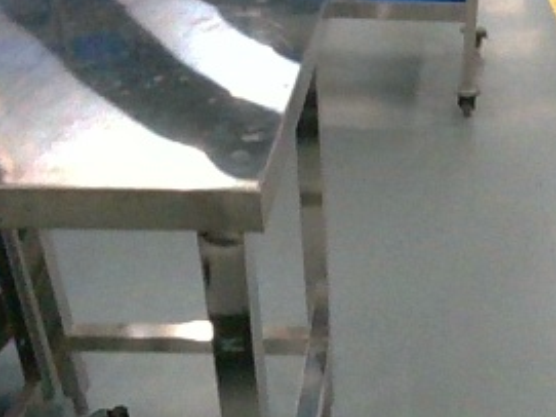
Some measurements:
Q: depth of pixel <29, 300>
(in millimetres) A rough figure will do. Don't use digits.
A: one thousand four hundred forty-four millimetres
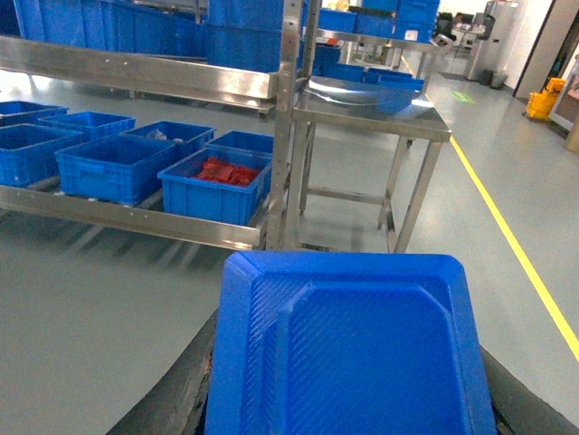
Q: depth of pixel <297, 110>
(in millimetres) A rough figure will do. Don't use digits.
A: one thousand two hundred forty-four millimetres
